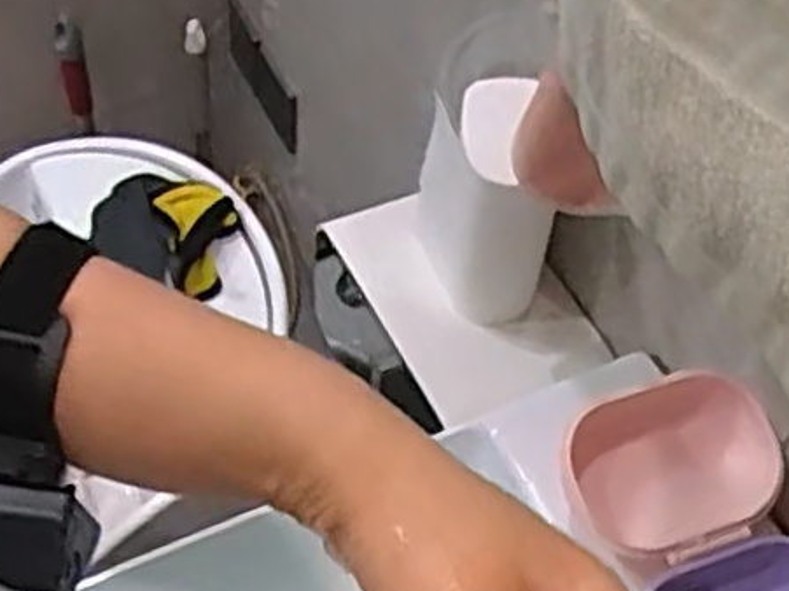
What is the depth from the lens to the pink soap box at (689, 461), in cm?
66.1
